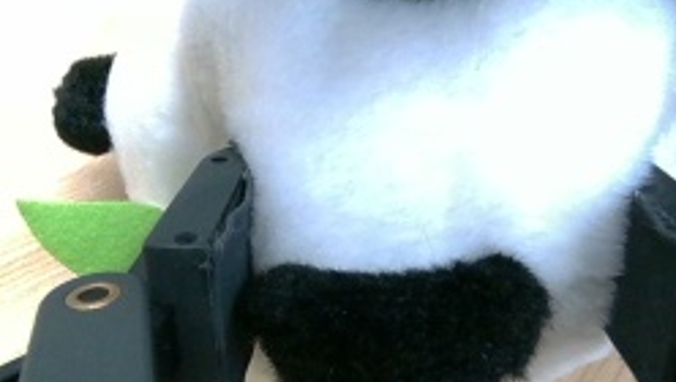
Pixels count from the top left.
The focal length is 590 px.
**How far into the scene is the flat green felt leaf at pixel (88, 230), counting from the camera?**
12.7 cm

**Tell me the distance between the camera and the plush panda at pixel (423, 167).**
9.8 cm

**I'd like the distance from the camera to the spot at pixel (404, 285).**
10.2 cm

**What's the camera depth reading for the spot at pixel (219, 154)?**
10.1 cm

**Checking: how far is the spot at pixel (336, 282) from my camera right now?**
10.4 cm

